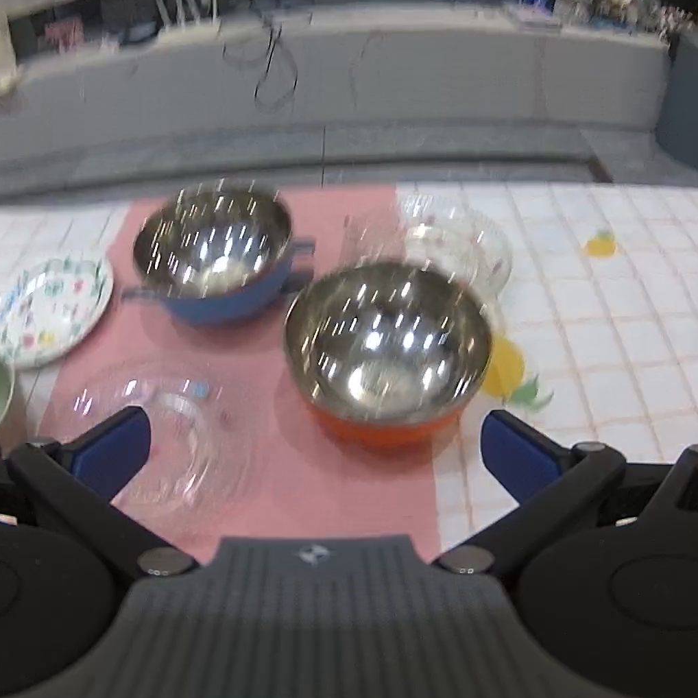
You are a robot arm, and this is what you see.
[request] Turning the camera which way, left or right, would fail to move the painted white plate at pixel [57, 300] toward the centre of the frame?
[reply] Right.
[request] To keep the part of the painted white plate at pixel [57, 300] in view, which half of the photo should you cover, the left or right?
[reply] Right.
